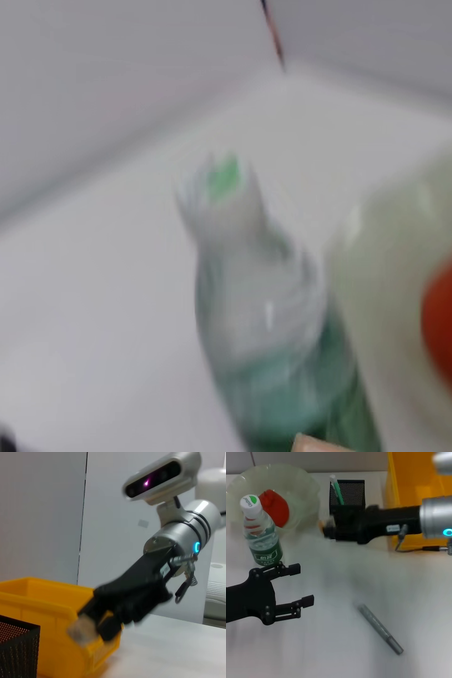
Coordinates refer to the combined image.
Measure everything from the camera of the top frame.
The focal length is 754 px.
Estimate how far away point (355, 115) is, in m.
0.710
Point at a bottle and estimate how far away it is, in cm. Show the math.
Pixel: (271, 337)
Edges: (199, 339), (327, 292)
Span in the image = sqrt((327 - 199)^2 + (339 - 292)^2) = 136 px
True span: about 5.6 cm
Depth = focal length * true span / span in the image = 754 * 5.6 / 136 = 31.0 cm
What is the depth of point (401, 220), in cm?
47.2
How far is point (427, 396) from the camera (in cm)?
37.9
